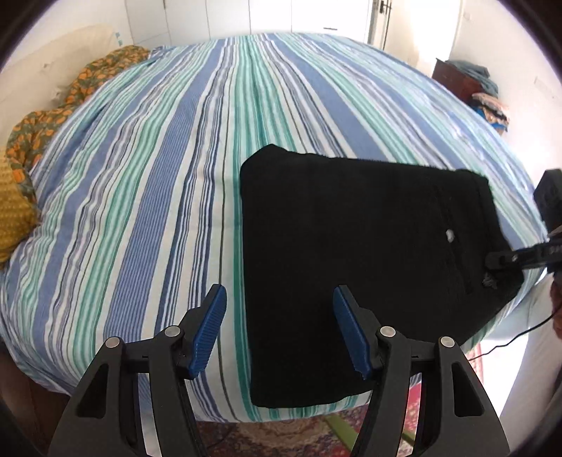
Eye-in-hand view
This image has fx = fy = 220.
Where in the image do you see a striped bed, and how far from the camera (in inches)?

x=169, y=183, 10.4 inches

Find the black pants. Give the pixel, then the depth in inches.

x=355, y=253, 6.9 inches

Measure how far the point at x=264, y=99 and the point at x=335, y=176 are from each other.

Approx. 11.1 inches

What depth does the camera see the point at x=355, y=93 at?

Approx. 16.0 inches

